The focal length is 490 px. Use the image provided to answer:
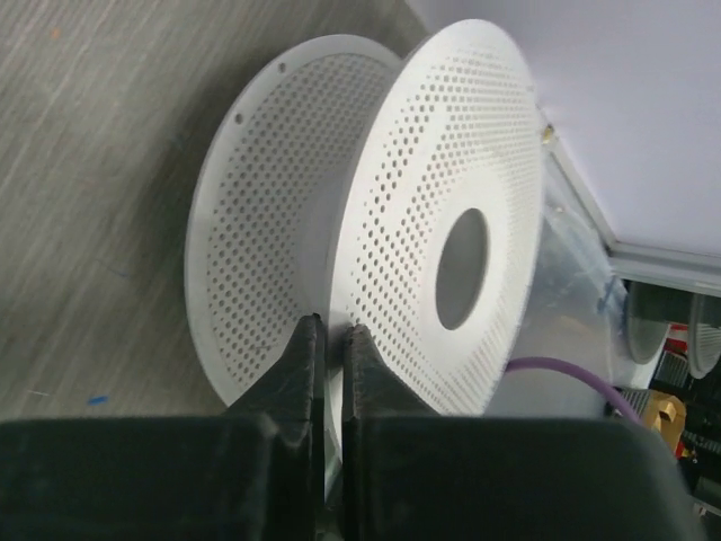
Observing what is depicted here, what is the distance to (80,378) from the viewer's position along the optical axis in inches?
7.63

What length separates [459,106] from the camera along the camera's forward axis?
173 millimetres

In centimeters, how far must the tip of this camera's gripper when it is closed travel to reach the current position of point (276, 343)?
4.8

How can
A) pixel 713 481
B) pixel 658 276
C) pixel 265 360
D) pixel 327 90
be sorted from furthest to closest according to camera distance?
pixel 713 481
pixel 658 276
pixel 327 90
pixel 265 360

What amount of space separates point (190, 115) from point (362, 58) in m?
0.081

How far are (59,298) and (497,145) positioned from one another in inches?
7.26

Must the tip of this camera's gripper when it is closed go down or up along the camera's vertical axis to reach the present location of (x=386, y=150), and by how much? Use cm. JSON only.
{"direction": "up", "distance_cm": 5.5}

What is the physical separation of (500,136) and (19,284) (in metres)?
0.195

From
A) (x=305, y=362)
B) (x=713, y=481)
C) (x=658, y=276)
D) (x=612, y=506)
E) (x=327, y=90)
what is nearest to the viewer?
(x=612, y=506)

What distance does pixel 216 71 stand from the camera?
0.684 feet

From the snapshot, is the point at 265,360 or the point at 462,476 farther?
the point at 265,360

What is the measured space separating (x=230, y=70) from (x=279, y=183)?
6.3 centimetres

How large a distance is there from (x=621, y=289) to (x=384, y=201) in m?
0.519

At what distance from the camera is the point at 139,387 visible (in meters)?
0.211

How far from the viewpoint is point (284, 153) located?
0.193 meters

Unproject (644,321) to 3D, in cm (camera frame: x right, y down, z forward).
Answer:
(36.4, 6.6, 62.8)

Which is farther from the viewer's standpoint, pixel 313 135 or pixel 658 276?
pixel 658 276

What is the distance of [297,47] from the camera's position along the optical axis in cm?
19.9

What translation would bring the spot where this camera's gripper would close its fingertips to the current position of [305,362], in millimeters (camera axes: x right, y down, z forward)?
(-5, 0, -42)

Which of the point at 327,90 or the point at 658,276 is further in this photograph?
the point at 658,276

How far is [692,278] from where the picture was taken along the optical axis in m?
0.495

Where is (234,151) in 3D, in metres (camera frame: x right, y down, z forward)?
(-0.047, -0.044, 0.181)

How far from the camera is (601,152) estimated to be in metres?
0.409

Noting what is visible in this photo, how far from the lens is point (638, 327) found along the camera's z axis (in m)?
0.617

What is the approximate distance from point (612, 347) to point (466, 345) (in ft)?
1.502

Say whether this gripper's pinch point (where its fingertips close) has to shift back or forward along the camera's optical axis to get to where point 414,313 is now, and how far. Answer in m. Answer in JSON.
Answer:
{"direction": "forward", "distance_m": 0.027}

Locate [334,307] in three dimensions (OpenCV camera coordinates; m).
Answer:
(-0.007, 0.010, 0.133)
